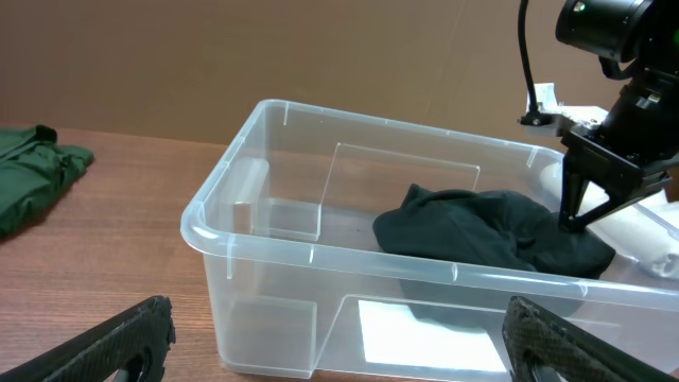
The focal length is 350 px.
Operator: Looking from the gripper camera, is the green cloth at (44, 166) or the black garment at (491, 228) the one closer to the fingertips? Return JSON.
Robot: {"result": "black garment"}
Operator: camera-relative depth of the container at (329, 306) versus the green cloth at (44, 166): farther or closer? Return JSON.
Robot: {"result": "closer"}
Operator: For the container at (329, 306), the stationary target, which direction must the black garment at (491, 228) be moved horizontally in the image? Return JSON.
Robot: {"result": "left"}
